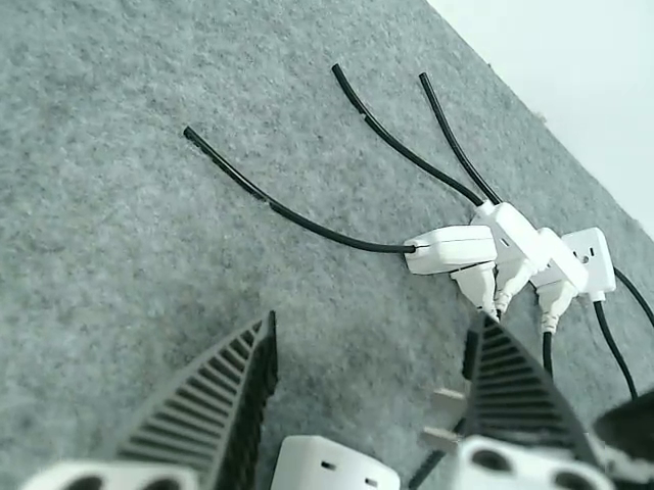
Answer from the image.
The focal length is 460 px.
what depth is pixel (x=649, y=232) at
519 mm.
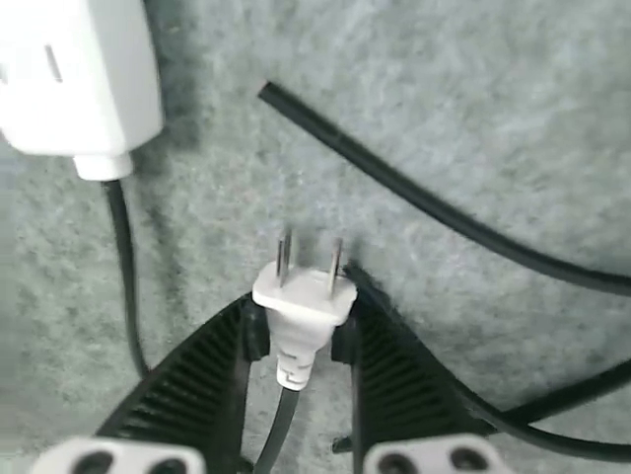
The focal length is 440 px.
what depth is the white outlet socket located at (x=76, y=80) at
80 mm.
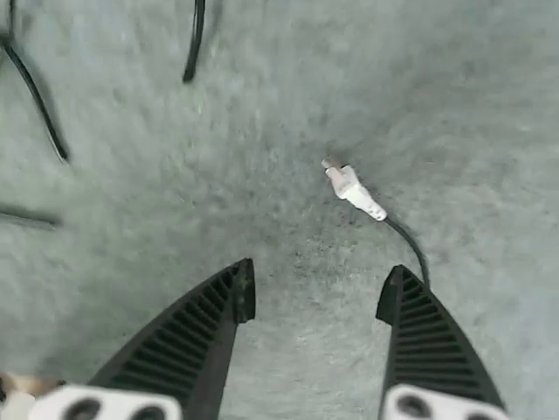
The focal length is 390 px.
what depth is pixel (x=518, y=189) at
274 mm.
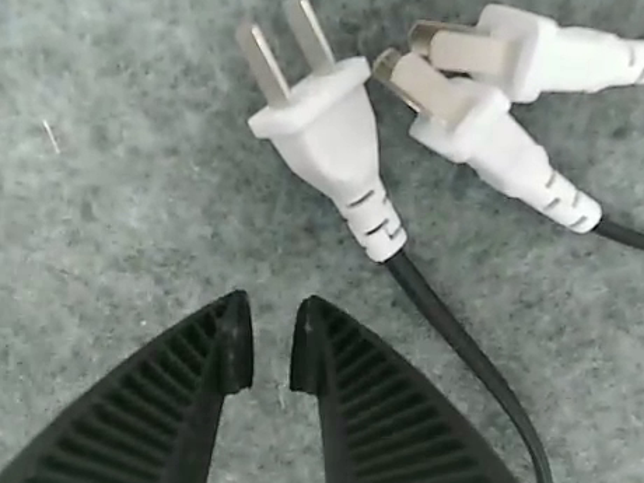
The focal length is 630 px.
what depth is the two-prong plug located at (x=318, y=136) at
114 mm.
